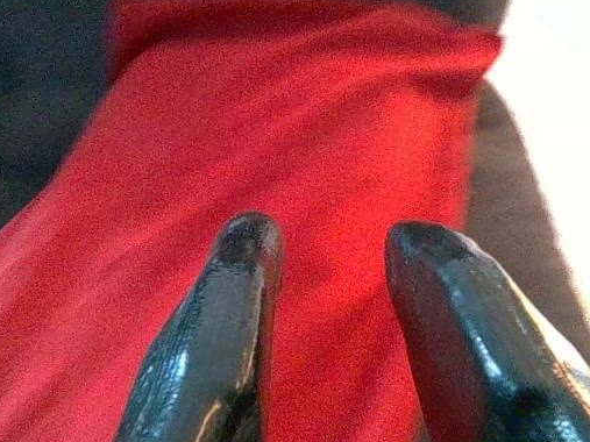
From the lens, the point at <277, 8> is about 0.407 m away.
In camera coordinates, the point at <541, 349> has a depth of 0.060 m.
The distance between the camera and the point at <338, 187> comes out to 0.301 m.
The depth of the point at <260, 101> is 0.350 m.
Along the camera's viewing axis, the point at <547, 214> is 0.365 m out.
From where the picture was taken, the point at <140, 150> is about 0.351 m away.
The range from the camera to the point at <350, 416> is 0.231 m.
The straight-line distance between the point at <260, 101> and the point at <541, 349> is 0.314 m.
